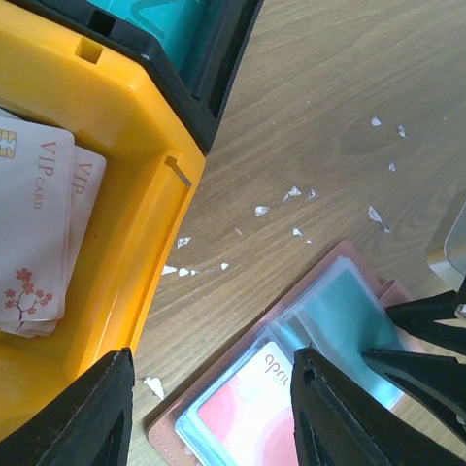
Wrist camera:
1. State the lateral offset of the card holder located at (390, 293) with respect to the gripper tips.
Right: 11.5 cm.
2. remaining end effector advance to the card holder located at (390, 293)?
Roughly 13.1 cm.
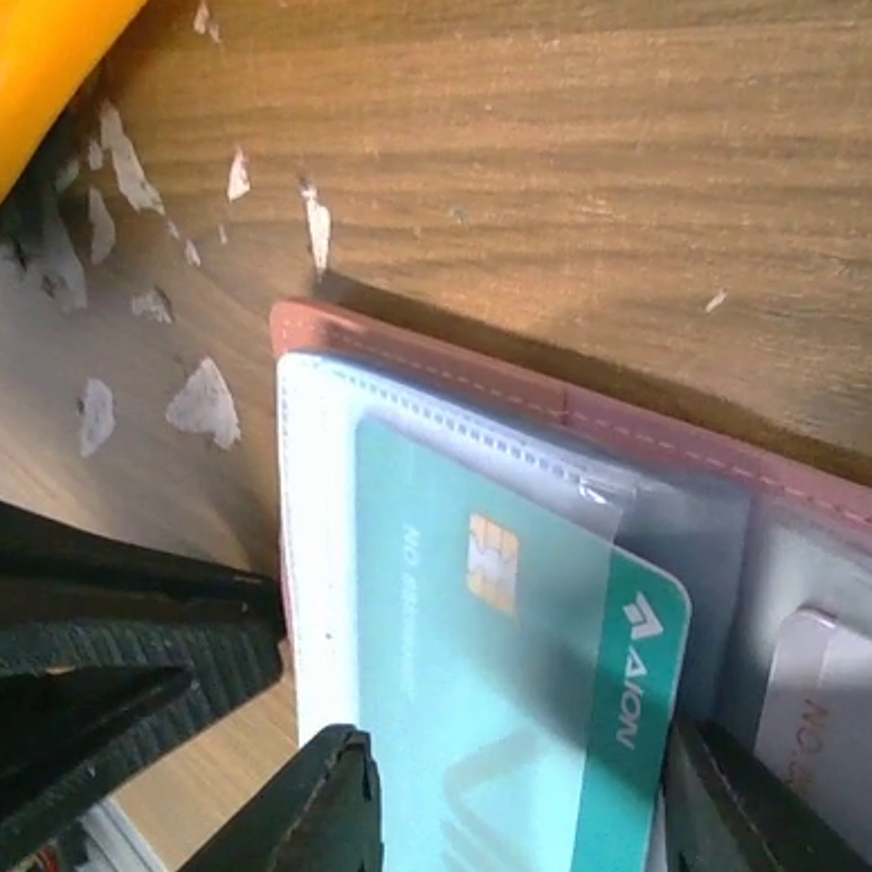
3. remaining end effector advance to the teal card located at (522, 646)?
Roughly 1.2 cm.
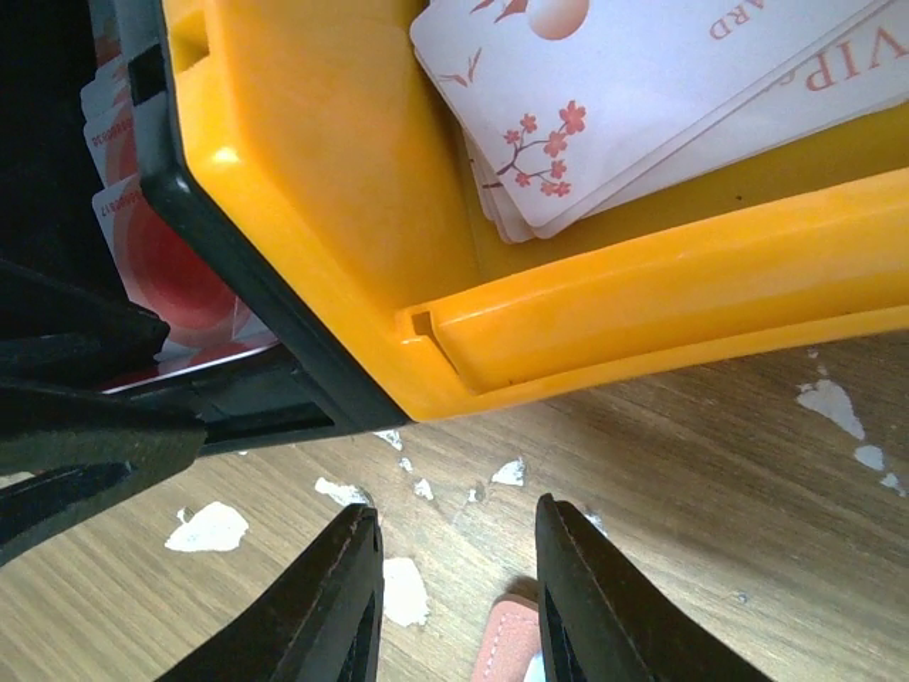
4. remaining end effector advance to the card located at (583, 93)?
Roughly 5.2 cm.
